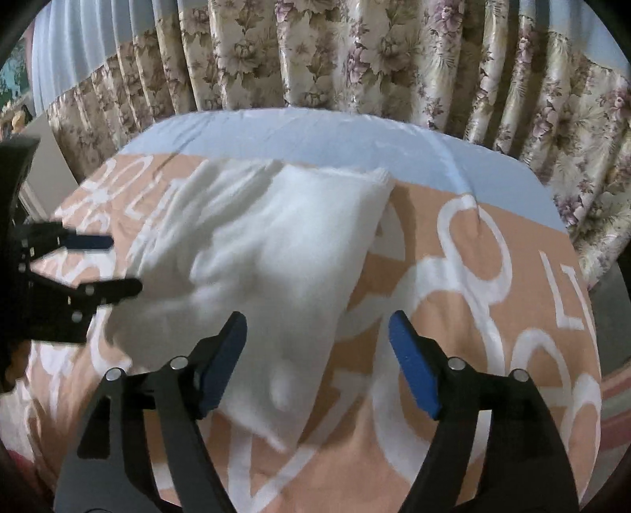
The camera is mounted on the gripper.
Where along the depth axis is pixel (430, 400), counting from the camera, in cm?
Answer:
About 6.4 centimeters
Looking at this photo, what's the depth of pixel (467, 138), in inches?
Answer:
About 20.6 inches
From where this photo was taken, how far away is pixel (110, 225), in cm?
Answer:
About 27.9 centimeters
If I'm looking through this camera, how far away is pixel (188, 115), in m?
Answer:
About 0.542 meters
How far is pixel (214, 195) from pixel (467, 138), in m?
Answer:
About 0.661 meters
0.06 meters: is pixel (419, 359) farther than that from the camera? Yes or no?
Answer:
Yes
